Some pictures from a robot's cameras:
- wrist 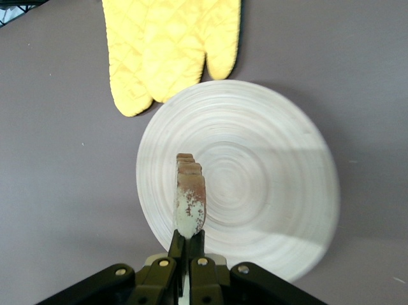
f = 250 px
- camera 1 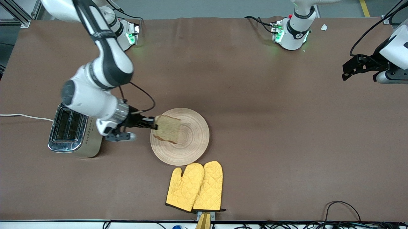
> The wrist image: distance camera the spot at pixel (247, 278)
The spot at pixel (247, 278) has a depth from the camera of 10.2 cm.
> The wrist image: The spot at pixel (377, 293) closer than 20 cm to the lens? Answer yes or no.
No
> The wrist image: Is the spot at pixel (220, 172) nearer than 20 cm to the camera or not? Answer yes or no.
No
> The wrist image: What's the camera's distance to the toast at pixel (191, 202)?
Along the camera's viewing axis, the toast at pixel (191, 202) is 14.7 cm out.
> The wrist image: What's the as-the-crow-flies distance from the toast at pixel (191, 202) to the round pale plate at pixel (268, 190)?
The vector from the toast at pixel (191, 202) to the round pale plate at pixel (268, 190) has a length of 21.2 cm.
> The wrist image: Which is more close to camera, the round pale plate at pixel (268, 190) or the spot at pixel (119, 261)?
Looking at the round pale plate at pixel (268, 190) and the spot at pixel (119, 261), the camera sits closer to the round pale plate at pixel (268, 190).
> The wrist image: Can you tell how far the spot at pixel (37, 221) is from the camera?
The estimated depth of the spot at pixel (37, 221) from the camera is 65.1 cm.
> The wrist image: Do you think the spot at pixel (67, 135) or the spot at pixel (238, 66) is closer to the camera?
Of the spot at pixel (67, 135) and the spot at pixel (238, 66), the lower depth value goes to the spot at pixel (238, 66).
